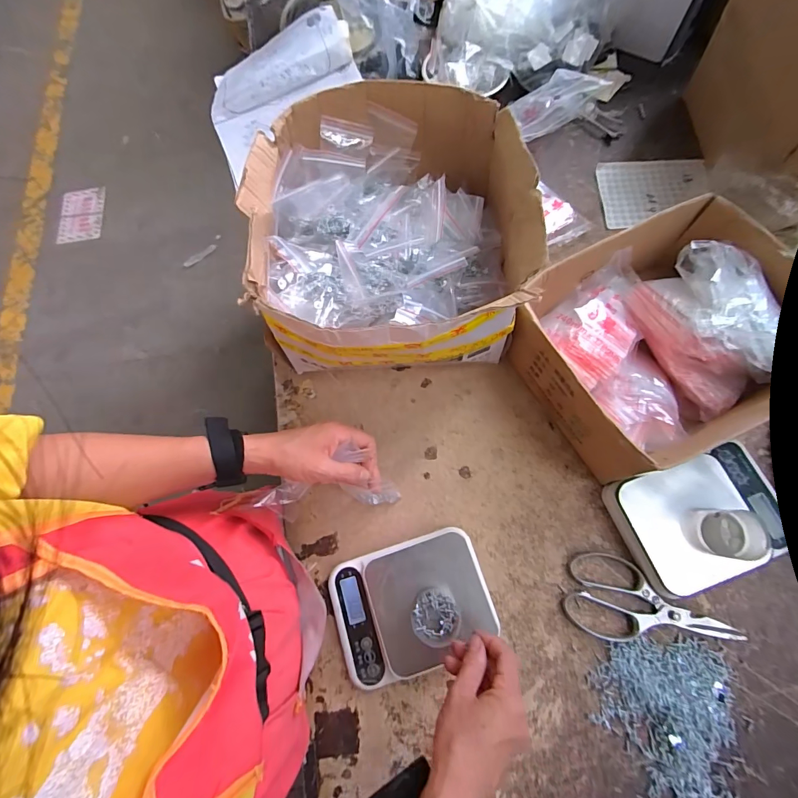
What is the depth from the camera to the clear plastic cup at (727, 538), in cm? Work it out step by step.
Opposite edges: (687, 534), (768, 534)
Physical size parallel to the image plane ≈ 9.7 cm
Size in pixels = 768 − 687 = 81 px
Focal length ≈ 390 px
Distance = focal length × physical size ÷ size in pixels = 390 × 9.7 ÷ 81 = 46.7 cm
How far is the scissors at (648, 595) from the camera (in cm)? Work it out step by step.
Opposite edges: (573, 554), (746, 640)
Physical size parallel to the image plane ≈ 23.5 cm
Size in pixels = √((746 − 573)² + (640 − 554)²) = 193 px
Distance = focal length × physical size ÷ size in pixels = 390 × 23.5 ÷ 193 = 47.5 cm
